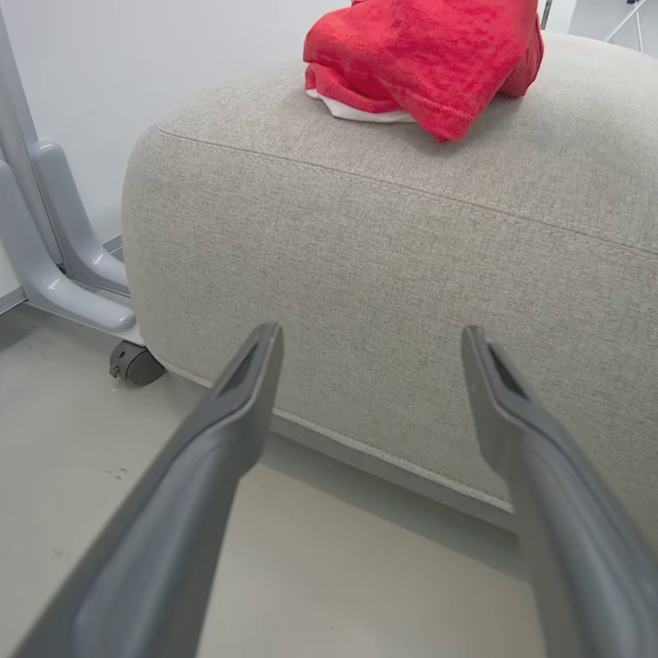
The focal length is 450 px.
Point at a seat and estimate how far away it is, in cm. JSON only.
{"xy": [504, 321], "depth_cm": 25.1}
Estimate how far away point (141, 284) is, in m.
0.36
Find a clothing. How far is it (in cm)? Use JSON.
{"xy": [427, 58], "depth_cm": 25.6}
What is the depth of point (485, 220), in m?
0.25
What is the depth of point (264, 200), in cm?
28.7
